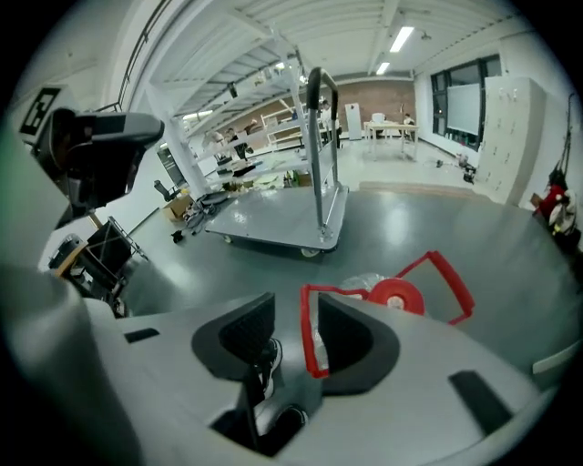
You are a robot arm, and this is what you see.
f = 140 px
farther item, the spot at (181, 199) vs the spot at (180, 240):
the spot at (181, 199)
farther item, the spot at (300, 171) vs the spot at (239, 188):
the spot at (239, 188)
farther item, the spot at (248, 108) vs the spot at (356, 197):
the spot at (248, 108)
